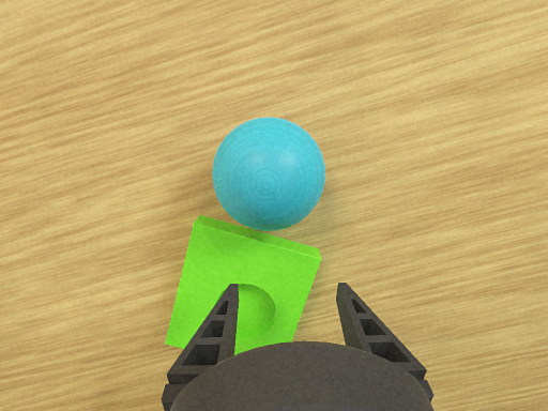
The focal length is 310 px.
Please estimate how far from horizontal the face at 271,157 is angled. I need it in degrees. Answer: 23 deg
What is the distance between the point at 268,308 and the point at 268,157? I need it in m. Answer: 0.113 meters
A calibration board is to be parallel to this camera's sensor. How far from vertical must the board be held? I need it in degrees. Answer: 76 deg
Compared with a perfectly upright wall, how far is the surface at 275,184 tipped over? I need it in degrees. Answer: 81 deg
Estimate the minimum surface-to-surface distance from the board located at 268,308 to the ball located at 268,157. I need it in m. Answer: 0.014 meters
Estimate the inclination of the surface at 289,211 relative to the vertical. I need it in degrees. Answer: 53 deg
